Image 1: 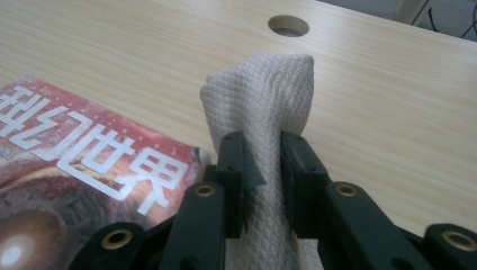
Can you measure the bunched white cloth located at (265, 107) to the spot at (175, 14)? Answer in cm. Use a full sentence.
The distance separating the bunched white cloth located at (265, 107) and the spot at (175, 14) is roughly 25.4 cm.
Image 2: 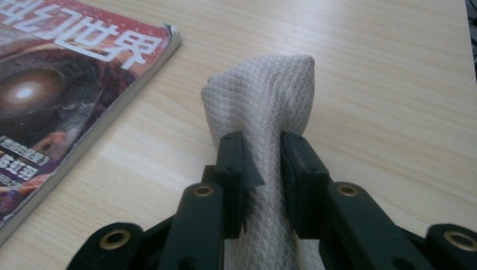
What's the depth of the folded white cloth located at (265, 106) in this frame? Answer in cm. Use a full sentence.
The camera sees the folded white cloth located at (265, 106) at a depth of 9.2 cm.
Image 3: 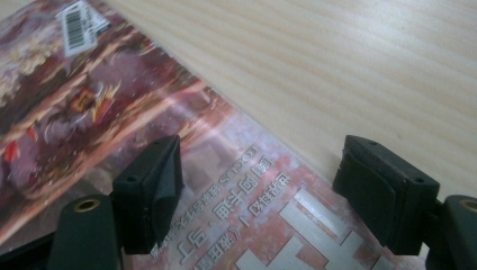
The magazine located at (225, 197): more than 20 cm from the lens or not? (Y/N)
N
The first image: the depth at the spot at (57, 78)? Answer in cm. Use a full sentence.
The spot at (57, 78) sits 21.9 cm from the camera.
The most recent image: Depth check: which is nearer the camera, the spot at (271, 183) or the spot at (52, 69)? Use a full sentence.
Comparing the spot at (271, 183) with the spot at (52, 69), the nearer to the camera is the spot at (271, 183).
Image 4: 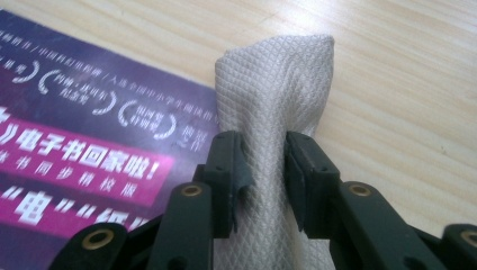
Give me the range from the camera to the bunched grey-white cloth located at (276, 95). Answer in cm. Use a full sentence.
In camera coordinates, the bunched grey-white cloth located at (276, 95) has a depth of 9.0 cm.
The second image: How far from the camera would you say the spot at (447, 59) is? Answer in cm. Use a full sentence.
The camera sees the spot at (447, 59) at a depth of 22.1 cm.
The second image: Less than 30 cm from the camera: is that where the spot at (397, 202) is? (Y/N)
Y
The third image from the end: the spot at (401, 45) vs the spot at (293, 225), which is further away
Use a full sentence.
Between the spot at (401, 45) and the spot at (293, 225), the object deeper in the scene is the spot at (401, 45).
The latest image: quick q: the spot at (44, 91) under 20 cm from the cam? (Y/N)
Y
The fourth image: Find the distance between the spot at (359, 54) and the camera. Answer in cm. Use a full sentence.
Looking through the camera, the spot at (359, 54) is about 15.9 cm away.
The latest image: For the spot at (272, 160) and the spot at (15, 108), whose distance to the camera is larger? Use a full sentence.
For the spot at (272, 160) versus the spot at (15, 108), the deeper object is the spot at (15, 108).
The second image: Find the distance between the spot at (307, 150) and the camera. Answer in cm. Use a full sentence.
From the lens, the spot at (307, 150) is about 8.5 cm away.
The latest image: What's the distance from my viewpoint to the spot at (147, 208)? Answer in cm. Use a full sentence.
The depth of the spot at (147, 208) is 10.8 cm.
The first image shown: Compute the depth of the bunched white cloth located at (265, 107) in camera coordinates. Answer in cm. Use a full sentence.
The depth at the bunched white cloth located at (265, 107) is 9.3 cm.
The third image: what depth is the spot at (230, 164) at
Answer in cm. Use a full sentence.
The spot at (230, 164) lies at roughly 10.7 cm from the camera.
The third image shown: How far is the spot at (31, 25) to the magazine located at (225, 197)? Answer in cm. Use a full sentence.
Taking depth into account, the spot at (31, 25) and the magazine located at (225, 197) are 18.1 cm apart.
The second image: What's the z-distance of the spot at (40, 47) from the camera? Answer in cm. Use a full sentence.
The camera's distance to the spot at (40, 47) comes out to 19.4 cm.
